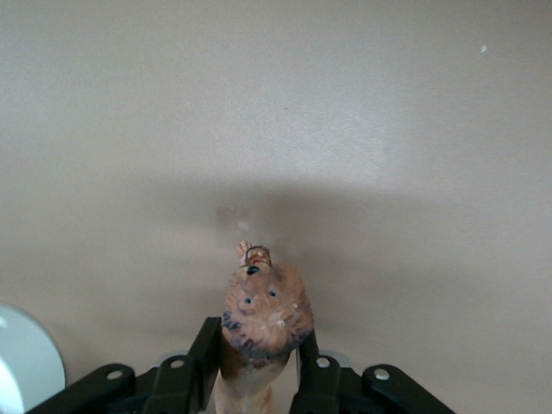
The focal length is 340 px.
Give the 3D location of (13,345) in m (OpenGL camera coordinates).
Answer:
(-0.181, -0.092, -0.227)

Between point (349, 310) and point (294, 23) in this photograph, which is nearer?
point (294, 23)

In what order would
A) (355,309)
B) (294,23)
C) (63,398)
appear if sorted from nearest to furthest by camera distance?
(63,398) < (294,23) < (355,309)

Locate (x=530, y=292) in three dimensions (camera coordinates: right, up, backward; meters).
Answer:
(0.171, -0.056, -0.225)

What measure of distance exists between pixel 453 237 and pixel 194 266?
0.179 m

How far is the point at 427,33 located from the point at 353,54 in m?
0.047

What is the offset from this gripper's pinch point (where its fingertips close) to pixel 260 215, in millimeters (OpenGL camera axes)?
(-2, 59, -66)

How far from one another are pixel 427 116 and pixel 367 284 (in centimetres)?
11.8

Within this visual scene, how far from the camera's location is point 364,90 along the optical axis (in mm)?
214

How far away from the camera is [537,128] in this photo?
0.211 meters

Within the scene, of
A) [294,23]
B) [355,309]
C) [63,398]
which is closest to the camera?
[63,398]

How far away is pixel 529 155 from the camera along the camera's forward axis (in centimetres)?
21.3

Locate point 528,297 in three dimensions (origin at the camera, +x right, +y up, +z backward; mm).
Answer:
(170, -59, -226)

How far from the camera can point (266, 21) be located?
0.697ft

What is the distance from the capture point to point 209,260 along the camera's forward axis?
0.237 meters

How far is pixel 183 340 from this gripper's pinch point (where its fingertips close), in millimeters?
108

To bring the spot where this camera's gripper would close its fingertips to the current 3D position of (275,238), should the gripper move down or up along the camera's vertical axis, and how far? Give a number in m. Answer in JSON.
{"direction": "up", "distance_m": 0.043}

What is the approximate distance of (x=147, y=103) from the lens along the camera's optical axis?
0.225 m

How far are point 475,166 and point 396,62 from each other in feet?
0.279

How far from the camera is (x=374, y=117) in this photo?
21.6 centimetres

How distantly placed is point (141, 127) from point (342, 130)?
0.445 ft

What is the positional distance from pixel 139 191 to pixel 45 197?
0.071 metres

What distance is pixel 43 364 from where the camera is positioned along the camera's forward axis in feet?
0.778

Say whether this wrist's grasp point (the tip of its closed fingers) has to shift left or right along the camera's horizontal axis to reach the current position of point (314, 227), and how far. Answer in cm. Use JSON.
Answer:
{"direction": "right", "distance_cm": 3.5}

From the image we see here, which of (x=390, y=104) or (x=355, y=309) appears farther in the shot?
(x=355, y=309)

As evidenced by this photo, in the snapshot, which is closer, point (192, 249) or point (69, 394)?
point (69, 394)

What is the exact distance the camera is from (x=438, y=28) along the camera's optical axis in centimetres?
20.6
